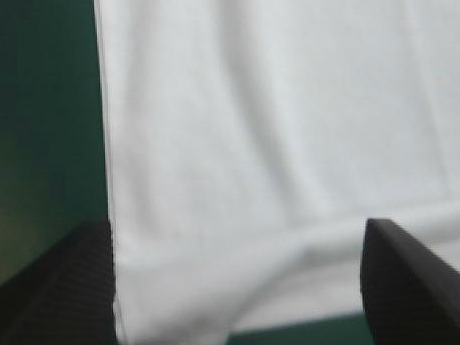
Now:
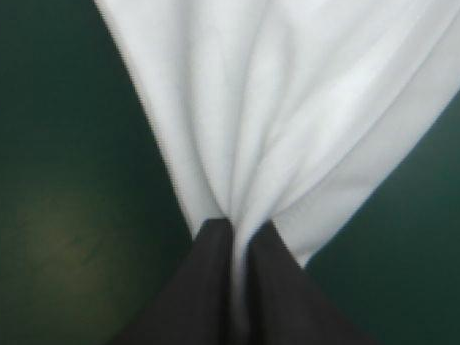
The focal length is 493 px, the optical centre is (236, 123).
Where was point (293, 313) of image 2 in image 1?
on the gripper
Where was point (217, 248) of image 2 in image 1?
on the gripper
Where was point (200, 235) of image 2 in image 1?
on the gripper
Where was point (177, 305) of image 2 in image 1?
on the gripper
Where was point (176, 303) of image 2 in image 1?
on the gripper
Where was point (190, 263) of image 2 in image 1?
on the gripper
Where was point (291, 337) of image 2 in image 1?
on the gripper
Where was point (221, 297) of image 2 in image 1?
on the gripper
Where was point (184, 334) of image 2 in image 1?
on the gripper
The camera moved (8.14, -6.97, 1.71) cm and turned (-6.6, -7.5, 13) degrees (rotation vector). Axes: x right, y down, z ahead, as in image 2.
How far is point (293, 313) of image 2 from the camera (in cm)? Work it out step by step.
In image 1: it moves with the camera, so can't triangulate
Depth ≈ 7.7 cm
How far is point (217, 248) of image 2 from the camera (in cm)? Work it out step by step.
In image 1: it moves with the camera, so can't triangulate
Depth ≈ 9.9 cm
